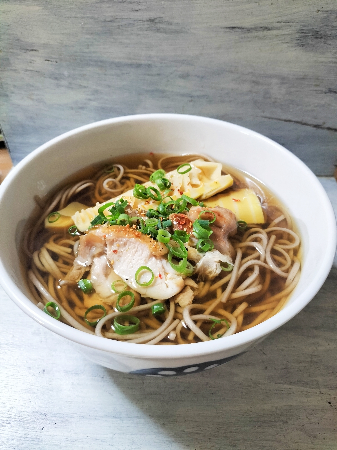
the grilled chicken piece near [129, 259] distance from viewpoint (inches): 8.7
which farther the spot at pixel [14, 11] vs the spot at pixel [107, 326]: spot at pixel [14, 11]
camera range to the noodle soup near [162, 250] (inches): 8.6
relative depth the spot at pixel [326, 69] wrt the spot at pixel [26, 386] (inches): 2.5
